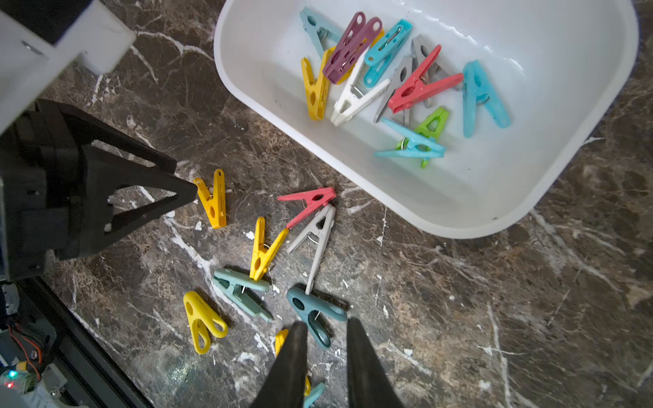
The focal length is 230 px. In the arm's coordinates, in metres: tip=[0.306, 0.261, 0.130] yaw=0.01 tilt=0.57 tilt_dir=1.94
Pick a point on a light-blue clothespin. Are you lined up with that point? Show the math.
Light-blue clothespin: at (384, 50)
Spot straight below the gripper: (326, 333)
Offset right in the picture: about 0.028 m
Offset up in the picture: about 0.173 m
Picture right, in the arm's axes = (cos(yaw), sin(yaw)) = (cos(0.01), sin(0.01)) = (1.000, 0.010)
Picture up, in the arm's axes = (-sin(yaw), cos(yaw)) = (-0.010, 1.000)
Move = offset right * picture right + offset up * picture up = 0.028 * (1.000, 0.010) + 0.173 * (-0.010, 1.000) = (0.026, 0.173) m
Goal = tip + move = (0.306, 0.261) + (0.026, 0.173) = (0.332, 0.434) m
Length of the move = sqrt(0.026^2 + 0.173^2) = 0.175 m
Lined up (within 0.02 m)? 0.175 >= 0.02, so no
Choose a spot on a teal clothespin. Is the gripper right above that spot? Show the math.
Teal clothespin: at (230, 281)
Spot straight below the gripper: (326, 333)
Offset right in the picture: about -0.120 m
Offset up in the picture: about -0.013 m (measured parallel to the ground, though from here the point appears above the landing spot)
Picture right, in the arm's axes = (cos(yaw), sin(yaw)) = (cos(0.01), sin(0.01)) = (1.000, 0.010)
Picture up, in the arm's axes = (-sin(yaw), cos(yaw)) = (-0.010, 1.000)
Move = offset right * picture right + offset up * picture up = -0.120 * (1.000, 0.010) + (-0.013) * (-0.010, 1.000) = (-0.120, -0.014) m
Goal = tip + move = (0.306, 0.261) + (-0.120, -0.014) = (0.186, 0.247) m
Length of the move = sqrt((-0.120)^2 + (-0.014)^2) = 0.121 m
Lined up (within 0.02 m)? 0.121 >= 0.02, so no
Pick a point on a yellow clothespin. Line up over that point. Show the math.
Yellow clothespin: at (212, 200)
Spot straight below the gripper: (326, 333)
Offset right in the picture: about -0.143 m
Offset up in the picture: about 0.061 m
Picture right, in the arm's axes = (cos(yaw), sin(yaw)) = (cos(0.01), sin(0.01)) = (1.000, 0.010)
Picture up, in the arm's axes = (-sin(yaw), cos(yaw)) = (-0.010, 1.000)
Move = offset right * picture right + offset up * picture up = -0.143 * (1.000, 0.010) + 0.061 * (-0.010, 1.000) = (-0.144, 0.060) m
Goal = tip + move = (0.306, 0.261) + (-0.144, 0.060) = (0.162, 0.321) m
Length of the move = sqrt((-0.144)^2 + 0.060^2) = 0.156 m
Lined up before the move (within 0.02 m)? 0.156 >= 0.02, so no
